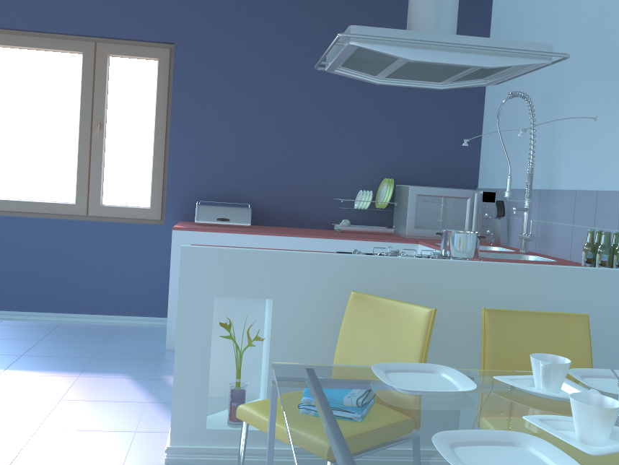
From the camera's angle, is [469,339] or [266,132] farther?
[266,132]

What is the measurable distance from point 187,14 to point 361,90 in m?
1.32

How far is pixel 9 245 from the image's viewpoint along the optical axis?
171 inches

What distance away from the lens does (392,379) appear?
1540 mm

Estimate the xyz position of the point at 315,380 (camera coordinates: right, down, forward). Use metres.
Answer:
(0.01, 0.35, 1.51)

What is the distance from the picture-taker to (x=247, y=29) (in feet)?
14.5

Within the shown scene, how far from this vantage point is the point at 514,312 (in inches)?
80.2

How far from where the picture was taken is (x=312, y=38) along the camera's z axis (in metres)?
4.48

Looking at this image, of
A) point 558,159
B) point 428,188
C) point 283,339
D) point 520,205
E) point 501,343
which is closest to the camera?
point 501,343

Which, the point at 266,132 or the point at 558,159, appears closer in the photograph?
the point at 558,159

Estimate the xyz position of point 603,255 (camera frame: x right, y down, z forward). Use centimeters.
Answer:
(122, 9, 268)

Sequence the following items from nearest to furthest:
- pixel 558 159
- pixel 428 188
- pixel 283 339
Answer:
pixel 283 339 → pixel 558 159 → pixel 428 188

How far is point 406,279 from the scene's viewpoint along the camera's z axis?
2.42 metres

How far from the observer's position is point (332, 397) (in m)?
1.39

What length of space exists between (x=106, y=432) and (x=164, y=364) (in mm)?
997

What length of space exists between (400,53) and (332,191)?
7.37 feet

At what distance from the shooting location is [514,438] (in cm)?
119

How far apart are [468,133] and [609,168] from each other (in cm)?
165

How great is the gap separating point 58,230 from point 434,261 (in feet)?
9.64

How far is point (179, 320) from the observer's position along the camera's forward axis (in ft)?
7.63

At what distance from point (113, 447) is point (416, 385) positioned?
4.78 ft

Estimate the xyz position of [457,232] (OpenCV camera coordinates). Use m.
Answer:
(0.60, 0.00, 2.59)

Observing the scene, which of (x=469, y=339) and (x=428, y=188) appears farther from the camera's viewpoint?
(x=428, y=188)
